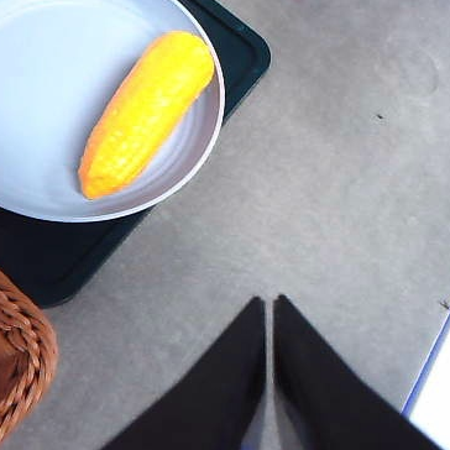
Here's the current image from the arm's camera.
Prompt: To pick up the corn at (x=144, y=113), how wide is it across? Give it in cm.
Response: 4.5 centimetres

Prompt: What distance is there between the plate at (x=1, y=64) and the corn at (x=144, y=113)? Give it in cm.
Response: 11.5 centimetres

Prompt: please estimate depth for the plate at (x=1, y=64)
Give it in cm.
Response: 40.0 centimetres

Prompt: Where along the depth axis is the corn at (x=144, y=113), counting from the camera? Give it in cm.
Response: 37.4 centimetres

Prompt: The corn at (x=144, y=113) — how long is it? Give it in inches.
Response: 5.5 inches

